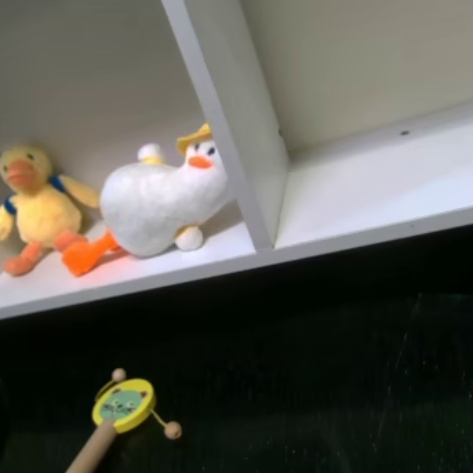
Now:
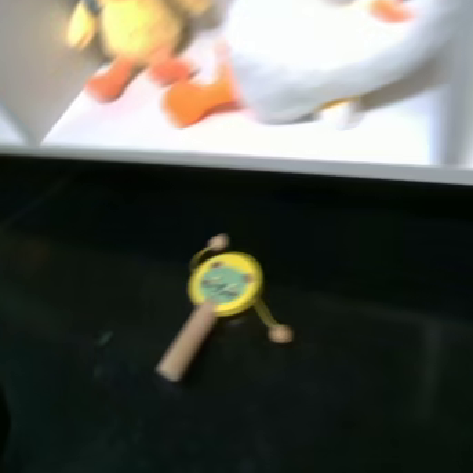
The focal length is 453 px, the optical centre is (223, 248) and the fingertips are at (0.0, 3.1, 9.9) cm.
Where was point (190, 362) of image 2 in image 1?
out of view
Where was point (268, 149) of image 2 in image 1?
[142, 272]
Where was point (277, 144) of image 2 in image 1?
[149, 268]
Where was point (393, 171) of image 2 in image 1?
[233, 264]
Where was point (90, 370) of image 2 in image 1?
out of view
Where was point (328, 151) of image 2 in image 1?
[185, 262]
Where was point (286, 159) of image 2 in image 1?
[154, 275]
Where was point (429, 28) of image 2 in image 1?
[225, 167]
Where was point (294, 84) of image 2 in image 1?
[150, 217]
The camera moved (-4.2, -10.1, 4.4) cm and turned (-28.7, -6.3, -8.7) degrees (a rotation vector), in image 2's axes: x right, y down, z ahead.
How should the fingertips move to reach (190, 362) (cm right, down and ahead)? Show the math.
Match in image 1: out of view, so can't triangulate
Estimated depth ≈ 31.3 cm
Right of the camera = (x - centre x) · depth / focal length = (190 - 223) · 31.3 / 453 = -2.3 cm
Down from the camera = (y - centre y) · depth / focal length = (362 - 248) · 31.3 / 453 = 7.9 cm
From the fingertips = (right, down, depth) - fingertips = (-2.3, 7.9, 31.3) - (0.0, 3.1, 9.9) = (-2.3, 4.8, 21.4) cm
Between the fingers? no
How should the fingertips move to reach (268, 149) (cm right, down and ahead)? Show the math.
Match in image 1: (142, 272)
Lens distortion: small
Corrected for the turn = (142, 272) rotated by (28.7, 6.3, 8.7) degrees = (203, 22)
Parallax in y = 22 - 149 = -127 px
Pixels from centre = 22 - 248 = -226 px
Depth = (focal length · move down - pixels from centre · move ahead) / parallax = (453 · (-10.1) - (-226) · 4.4) / (-127) = (-4575.3 - (-994.4)) / (-127) = -3580.9 / (-127) = 28.2 cm
Right of the camera = (x - centre x) · depth / focal length = (268 - 223) · 28.2 / 453 = 2.8 cm
Down from the camera = (y - centre y) · depth / focal length = (149 - 248) · 28.2 / 453 = -6.2 cm
From the fingertips = (right, down, depth) - fingertips = (2.8, -6.2, 28.2) - (0.0, 3.1, 9.9) = (2.8, -9.3, 18.3) cm
Between the fingers? no
